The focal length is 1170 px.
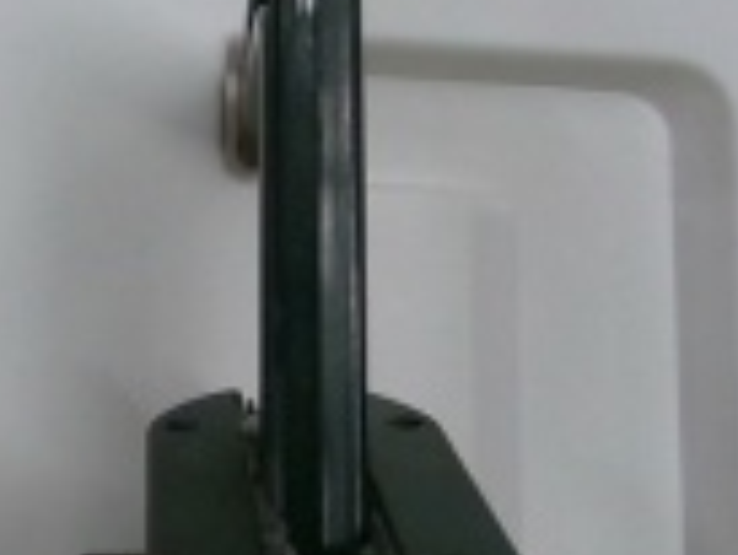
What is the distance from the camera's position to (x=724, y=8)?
0.179 meters

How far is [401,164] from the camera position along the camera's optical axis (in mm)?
167

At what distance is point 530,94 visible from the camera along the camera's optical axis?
174 millimetres

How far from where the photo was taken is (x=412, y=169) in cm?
16.8

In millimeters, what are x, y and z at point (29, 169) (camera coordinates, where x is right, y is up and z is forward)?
(-40, 13, 135)

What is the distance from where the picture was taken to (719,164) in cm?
17.6

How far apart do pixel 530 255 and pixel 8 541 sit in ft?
0.274

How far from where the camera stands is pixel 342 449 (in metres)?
0.086

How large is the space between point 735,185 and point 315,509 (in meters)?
0.109

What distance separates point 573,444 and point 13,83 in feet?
0.291

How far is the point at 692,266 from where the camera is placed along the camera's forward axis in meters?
0.174

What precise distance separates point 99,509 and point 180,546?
2.02 inches

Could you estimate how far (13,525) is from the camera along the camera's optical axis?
124 mm

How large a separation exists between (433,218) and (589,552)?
0.051 metres

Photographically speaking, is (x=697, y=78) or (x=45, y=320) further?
(x=697, y=78)

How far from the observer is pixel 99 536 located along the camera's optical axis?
0.127 meters

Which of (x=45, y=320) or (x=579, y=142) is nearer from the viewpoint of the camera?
(x=45, y=320)

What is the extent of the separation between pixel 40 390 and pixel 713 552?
0.313 feet

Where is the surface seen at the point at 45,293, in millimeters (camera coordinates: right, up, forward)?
(-37, -2, 132)

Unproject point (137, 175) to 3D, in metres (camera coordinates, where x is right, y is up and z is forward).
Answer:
(-0.028, 0.012, 0.140)
